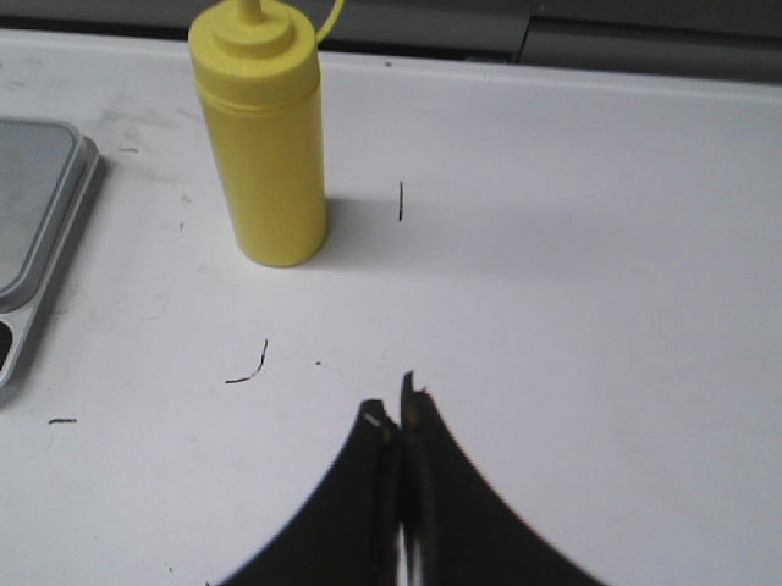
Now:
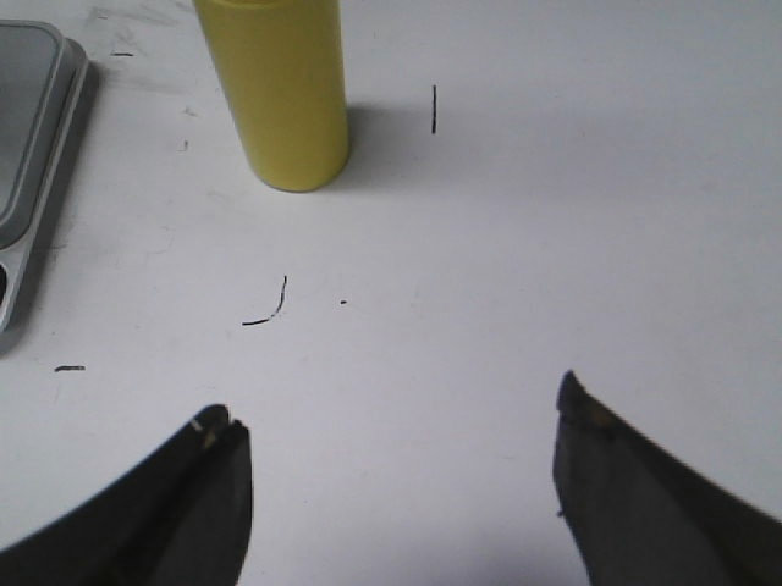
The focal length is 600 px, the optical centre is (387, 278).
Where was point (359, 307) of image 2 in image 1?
[332, 367]
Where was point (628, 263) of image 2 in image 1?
[569, 332]
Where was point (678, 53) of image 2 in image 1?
[607, 159]
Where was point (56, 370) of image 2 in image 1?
[50, 422]
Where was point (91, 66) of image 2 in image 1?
[100, 159]
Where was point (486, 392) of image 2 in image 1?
hidden
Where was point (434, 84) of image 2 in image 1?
[401, 181]
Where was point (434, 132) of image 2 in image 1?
[401, 220]
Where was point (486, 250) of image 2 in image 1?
[446, 320]
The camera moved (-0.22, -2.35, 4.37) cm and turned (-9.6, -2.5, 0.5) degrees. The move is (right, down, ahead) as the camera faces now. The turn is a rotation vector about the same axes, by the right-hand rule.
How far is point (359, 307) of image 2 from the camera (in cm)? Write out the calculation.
Same point in image 1: (332, 367)
Lens distortion: small
With the camera's turn undone = (332, 367) rotated by (9.6, 2.5, -0.5) degrees = (359, 266)
Parallax in y = 266 - 307 = -41 px
Pixels from centre = 266 - 278 = -12 px
Depth = (focal length * move down - pixels from centre * move ahead) / parallax = (600 * (-2.35) - (-12) * 4.37) / (-41) = (-1410 - (-52.44)) / (-41) = -1357.56 / (-41) = 33.1 cm
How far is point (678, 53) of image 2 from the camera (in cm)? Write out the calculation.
Same point in image 1: (607, 159)
Lens distortion: small
With the camera's turn undone = (607, 159) rotated by (9.6, 2.5, -0.5) degrees = (648, 44)
Parallax in x = 648 - 678 = -30 px
Pixels from centre = 648 - 387 = 261 px
Depth = (focal length * move right - pixels from centre * move ahead) / parallax = (600 * (-0.22) - 261 * 4.37) / (-30) = (-132 - 1140.57) / (-30) = -1272.57 / (-30) = 42.4 cm
